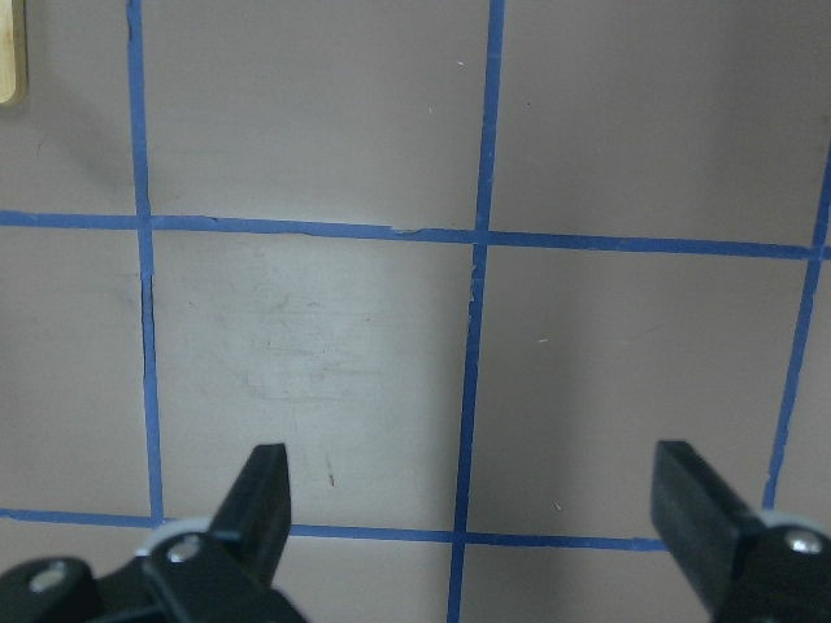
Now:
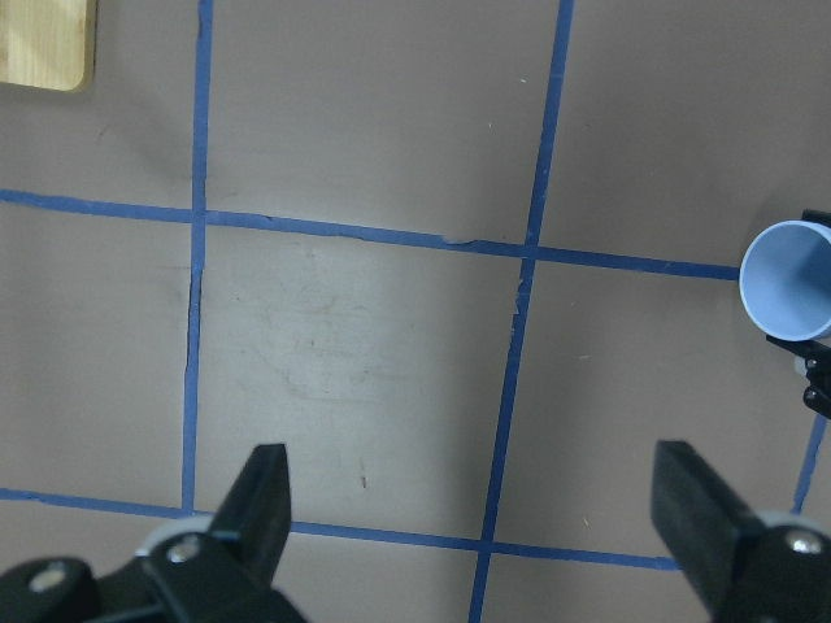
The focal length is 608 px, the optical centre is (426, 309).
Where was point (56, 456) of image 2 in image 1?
[22, 471]
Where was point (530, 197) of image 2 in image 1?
[476, 182]
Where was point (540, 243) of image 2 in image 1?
[491, 227]
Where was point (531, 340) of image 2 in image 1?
[489, 327]
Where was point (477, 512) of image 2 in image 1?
[447, 503]
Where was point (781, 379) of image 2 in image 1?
[743, 350]
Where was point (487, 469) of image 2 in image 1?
[455, 459]
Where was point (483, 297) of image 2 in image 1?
[437, 286]
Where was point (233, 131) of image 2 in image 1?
[171, 134]
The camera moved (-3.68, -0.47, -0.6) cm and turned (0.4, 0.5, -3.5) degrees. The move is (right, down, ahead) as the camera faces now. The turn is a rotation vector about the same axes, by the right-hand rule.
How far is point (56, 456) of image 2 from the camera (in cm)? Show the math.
Match in image 1: (22, 471)
Lens distortion: small
Without the rotation = (22, 471) rotated by (-0.4, -0.5, 3.5) degrees = (4, 451)
Shift in x = 4 - 56 = -52 px
Pixels from centre = 4 - 426 = -422 px
Depth = (focal length * move right - pixels from centre * move ahead) / shift = (608 * (-3.68) - (-422) * (-0.6)) / (-52) = (-2237.44 - 253.2) / (-52) = -2490.64 / (-52) = 47.9 cm
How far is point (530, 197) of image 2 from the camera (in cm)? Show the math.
Match in image 1: (476, 182)
Lens distortion: small
Without the rotation = (476, 182) rotated by (-0.4, -0.5, 3.5) degrees = (478, 190)
Shift in x = 478 - 530 = -52 px
Pixels from centre = 478 - 426 = 52 px
Depth = (focal length * move right - pixels from centre * move ahead) / shift = (608 * (-3.68) - 52 * (-0.6)) / (-52) = (-2237.44 - (-31.2)) / (-52) = -2206.24 / (-52) = 42.4 cm
